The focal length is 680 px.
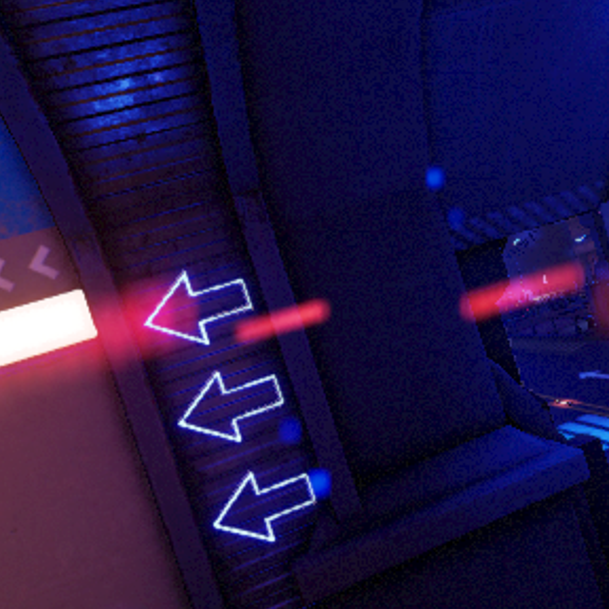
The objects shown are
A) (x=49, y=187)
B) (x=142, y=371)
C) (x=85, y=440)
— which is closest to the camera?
(x=49, y=187)

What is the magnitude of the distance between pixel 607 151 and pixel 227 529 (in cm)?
996

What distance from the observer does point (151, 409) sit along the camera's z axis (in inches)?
355

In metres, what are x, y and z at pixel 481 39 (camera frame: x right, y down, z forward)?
(2.78, -4.13, 10.29)

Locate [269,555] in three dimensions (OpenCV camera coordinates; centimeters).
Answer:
(-43, 344, 938)

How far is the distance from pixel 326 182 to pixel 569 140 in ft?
18.4

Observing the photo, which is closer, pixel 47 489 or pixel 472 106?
pixel 47 489

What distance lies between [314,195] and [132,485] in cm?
474

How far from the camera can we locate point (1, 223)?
8819 mm

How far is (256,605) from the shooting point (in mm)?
9329

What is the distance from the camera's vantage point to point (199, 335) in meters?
9.37

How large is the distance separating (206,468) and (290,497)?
1231mm

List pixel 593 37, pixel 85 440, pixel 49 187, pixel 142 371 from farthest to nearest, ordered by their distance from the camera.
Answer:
1. pixel 593 37
2. pixel 85 440
3. pixel 142 371
4. pixel 49 187

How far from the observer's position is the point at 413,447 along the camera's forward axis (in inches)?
386

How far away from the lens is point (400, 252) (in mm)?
9885

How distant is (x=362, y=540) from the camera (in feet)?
29.6

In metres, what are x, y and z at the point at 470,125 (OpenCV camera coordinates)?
(2.88, -3.06, 11.34)

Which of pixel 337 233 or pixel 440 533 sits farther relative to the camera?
pixel 337 233

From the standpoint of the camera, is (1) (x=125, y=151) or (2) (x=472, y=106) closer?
(1) (x=125, y=151)

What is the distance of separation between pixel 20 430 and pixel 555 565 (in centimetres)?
774

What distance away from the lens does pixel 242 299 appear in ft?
31.1

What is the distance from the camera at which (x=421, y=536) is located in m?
9.04

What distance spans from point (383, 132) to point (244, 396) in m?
4.17
